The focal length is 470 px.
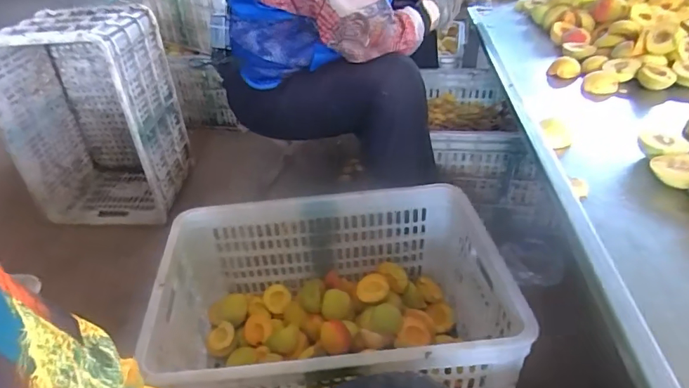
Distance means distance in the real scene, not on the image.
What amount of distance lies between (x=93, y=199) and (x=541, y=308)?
1187 mm

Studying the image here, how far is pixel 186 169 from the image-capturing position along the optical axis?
1.35 metres

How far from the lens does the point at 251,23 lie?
96.9 cm

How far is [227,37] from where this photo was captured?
3.404 ft

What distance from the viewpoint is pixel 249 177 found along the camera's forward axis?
140.7cm

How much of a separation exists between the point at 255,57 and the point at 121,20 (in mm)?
353

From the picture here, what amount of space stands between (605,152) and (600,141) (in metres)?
0.02

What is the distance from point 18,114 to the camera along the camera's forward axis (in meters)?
1.08

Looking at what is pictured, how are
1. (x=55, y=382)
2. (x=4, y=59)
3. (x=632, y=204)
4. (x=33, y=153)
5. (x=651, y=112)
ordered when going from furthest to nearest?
(x=33, y=153) → (x=4, y=59) → (x=651, y=112) → (x=632, y=204) → (x=55, y=382)

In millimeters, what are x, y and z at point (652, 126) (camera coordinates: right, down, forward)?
(512, -114, 820)

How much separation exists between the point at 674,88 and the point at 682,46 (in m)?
0.09

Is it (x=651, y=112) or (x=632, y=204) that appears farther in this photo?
(x=651, y=112)

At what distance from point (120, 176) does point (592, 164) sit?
1.25 meters

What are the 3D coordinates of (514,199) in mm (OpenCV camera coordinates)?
(395, 12, 1128)

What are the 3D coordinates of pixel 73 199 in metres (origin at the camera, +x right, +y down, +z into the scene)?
(-0.790, 0.016, 1.293)

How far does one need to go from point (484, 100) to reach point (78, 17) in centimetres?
106.6

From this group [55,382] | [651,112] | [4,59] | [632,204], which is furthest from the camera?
[4,59]

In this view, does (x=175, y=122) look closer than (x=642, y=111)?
No

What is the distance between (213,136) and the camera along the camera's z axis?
152.6 centimetres

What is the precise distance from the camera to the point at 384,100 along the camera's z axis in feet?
2.85

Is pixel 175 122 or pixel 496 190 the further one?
pixel 175 122

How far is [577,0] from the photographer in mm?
1112

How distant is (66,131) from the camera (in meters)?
1.31
